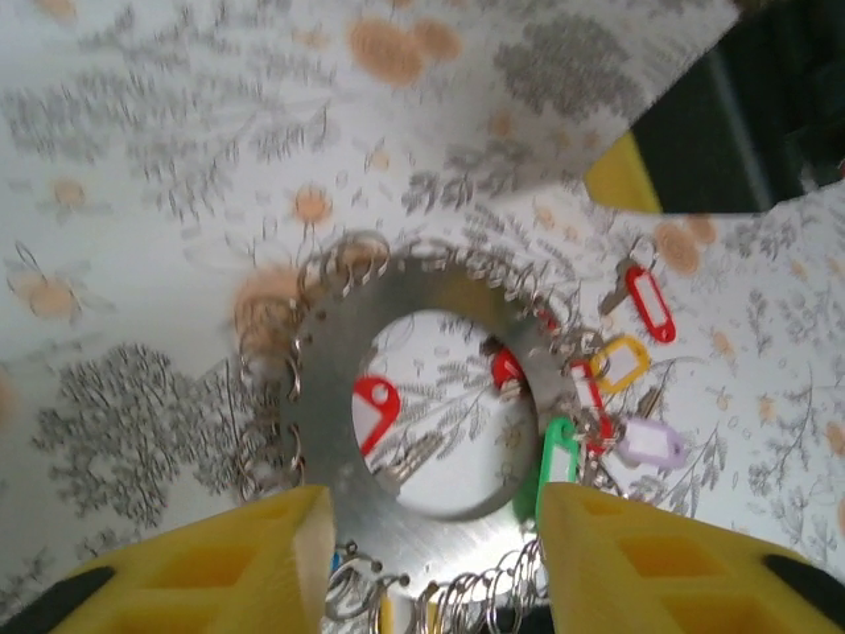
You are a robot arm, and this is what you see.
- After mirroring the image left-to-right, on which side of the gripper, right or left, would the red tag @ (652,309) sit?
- left
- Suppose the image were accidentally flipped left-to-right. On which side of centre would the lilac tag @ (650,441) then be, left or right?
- left
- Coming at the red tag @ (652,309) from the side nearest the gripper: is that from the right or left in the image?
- left
